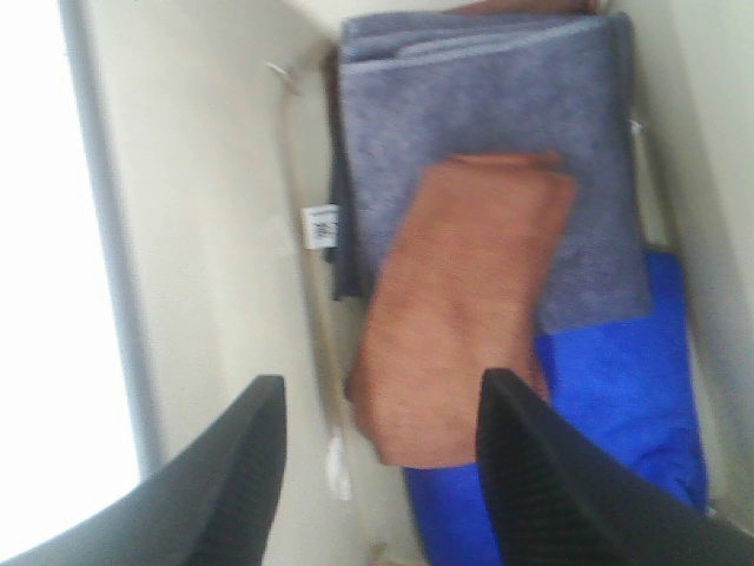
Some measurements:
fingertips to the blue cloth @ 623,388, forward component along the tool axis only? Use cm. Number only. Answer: 19.2
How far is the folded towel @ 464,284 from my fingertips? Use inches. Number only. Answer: 8.0
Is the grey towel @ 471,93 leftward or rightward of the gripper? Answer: right
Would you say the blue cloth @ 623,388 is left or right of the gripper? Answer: right
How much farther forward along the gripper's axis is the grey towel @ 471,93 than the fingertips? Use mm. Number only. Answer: 265
